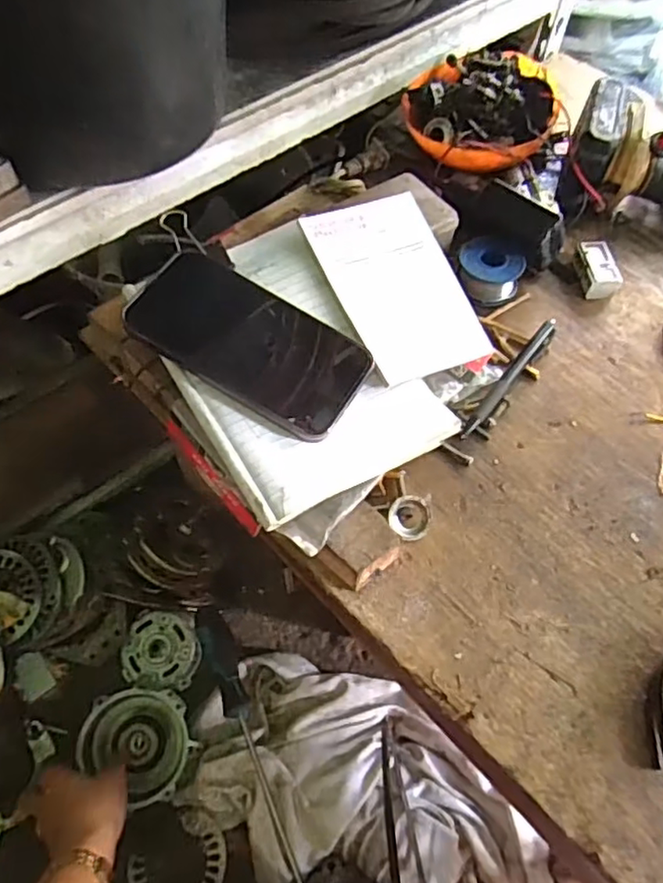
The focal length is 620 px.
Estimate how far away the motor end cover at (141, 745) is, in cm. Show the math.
Edge pixels: (132, 687), (132, 810)
True size parallel to the image plane ≈ 12.3 cm
Size in the image = 810 - 687 = 123 px
Depth = focal length * true size / size in the image = 620 * 12.3 / 123 = 62.0 cm
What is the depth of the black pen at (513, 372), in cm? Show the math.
Edge pixels: (550, 319), (473, 434)
True size parallel to the image plane ≈ 10.7 cm
Size in the image = sqrt((550 - 473)^2 + (434 - 319)^2) = 138 px
Depth = focal length * true size / size in the image = 620 * 10.7 / 138 = 48.1 cm
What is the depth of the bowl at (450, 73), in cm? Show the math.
Edge pixels: (401, 112), (560, 112)
True size parallel to the image plane ≈ 14.9 cm
Size in the image = 560 - 401 = 159 px
Depth = focal length * true size / size in the image = 620 * 14.9 / 159 = 58.1 cm
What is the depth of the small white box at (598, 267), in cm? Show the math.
Edge pixels: (589, 241), (606, 299)
True size parallel to the image plane ≈ 5.2 cm
Size in the image = sqrt((606 - 589)^2 + (299 - 241)^2) = 60 px
Depth = focal length * true size / size in the image = 620 * 5.2 / 60 = 53.7 cm
